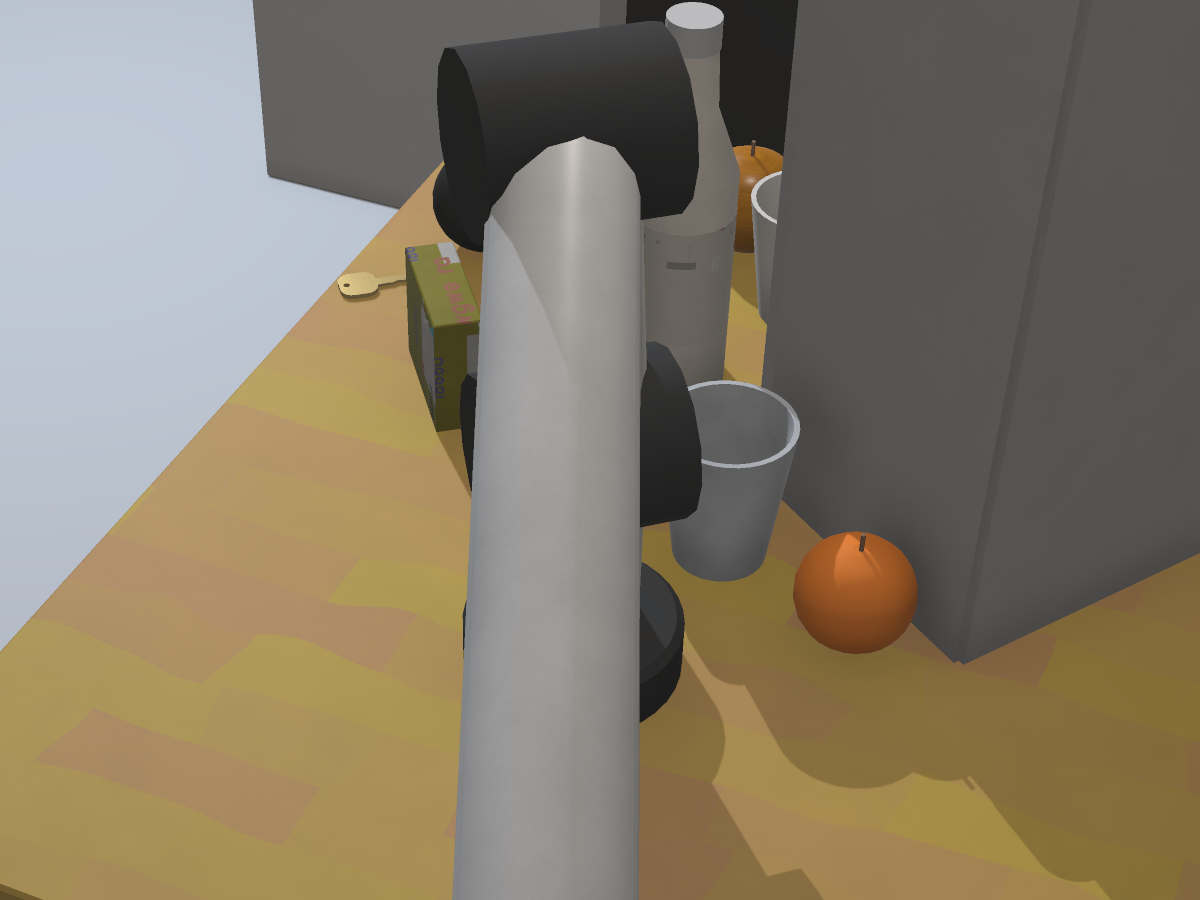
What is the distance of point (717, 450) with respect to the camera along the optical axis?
1.095m

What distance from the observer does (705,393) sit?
1074 millimetres

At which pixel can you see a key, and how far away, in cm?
(365, 284), 127.8 cm

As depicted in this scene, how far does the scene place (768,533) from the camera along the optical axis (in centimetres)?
107.4

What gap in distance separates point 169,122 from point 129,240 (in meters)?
0.328

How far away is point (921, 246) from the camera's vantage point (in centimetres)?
95.2

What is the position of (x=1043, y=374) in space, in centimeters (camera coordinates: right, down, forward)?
(20.0, -3.4, 93.6)

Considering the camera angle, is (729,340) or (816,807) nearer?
(816,807)

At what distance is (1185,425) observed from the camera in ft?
3.375

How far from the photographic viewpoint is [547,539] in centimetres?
74.3

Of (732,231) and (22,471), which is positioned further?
(22,471)

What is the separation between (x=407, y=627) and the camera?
105.0 centimetres

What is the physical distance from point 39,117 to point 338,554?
229.9cm

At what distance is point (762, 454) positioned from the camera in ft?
3.562

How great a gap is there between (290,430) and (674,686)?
11.47 inches

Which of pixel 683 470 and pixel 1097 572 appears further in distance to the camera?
pixel 1097 572

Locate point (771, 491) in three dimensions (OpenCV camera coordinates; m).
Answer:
(0.086, 0.021, 1.045)

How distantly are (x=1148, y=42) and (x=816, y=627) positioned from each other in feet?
1.083
